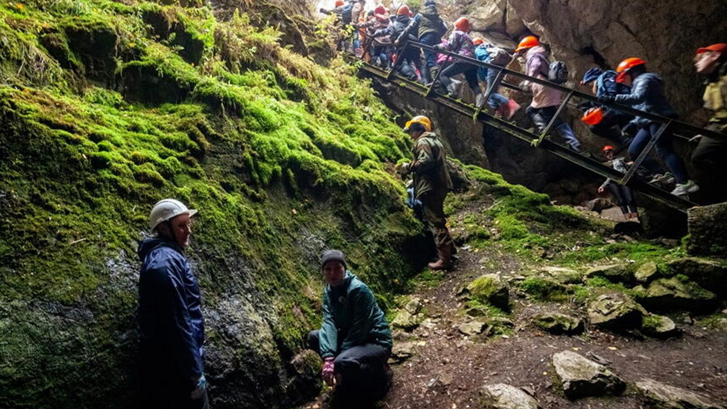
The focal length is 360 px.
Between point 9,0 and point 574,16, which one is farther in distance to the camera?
point 574,16

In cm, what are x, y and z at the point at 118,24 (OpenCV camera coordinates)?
(-368, -271, 517)

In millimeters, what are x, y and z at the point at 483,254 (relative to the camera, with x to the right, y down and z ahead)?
(2528, 1054, 7925)

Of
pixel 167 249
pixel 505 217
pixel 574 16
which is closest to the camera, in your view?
pixel 167 249

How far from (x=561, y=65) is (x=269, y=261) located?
974 cm

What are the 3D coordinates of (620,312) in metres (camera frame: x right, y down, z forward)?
(3.30, 1.38, 4.93)

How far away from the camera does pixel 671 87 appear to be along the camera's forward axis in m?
11.6

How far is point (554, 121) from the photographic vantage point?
8.65 metres

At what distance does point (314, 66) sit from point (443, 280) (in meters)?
7.51

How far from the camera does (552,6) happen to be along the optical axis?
13921 millimetres

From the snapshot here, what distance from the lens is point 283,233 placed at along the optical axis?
17.5 ft

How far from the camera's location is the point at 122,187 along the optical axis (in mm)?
3678

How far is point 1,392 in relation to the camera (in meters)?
2.34

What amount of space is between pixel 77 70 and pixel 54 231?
265cm

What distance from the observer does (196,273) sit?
386cm

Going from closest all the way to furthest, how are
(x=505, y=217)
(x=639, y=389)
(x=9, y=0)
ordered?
(x=639, y=389) < (x=9, y=0) < (x=505, y=217)

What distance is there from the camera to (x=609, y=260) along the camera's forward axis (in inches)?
274

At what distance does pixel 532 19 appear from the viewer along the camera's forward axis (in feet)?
49.4

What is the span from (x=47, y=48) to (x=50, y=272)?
3.08 meters

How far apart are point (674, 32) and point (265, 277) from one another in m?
13.5

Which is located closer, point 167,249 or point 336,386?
point 167,249

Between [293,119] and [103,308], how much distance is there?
4952 millimetres

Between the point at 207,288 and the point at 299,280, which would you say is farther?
the point at 299,280
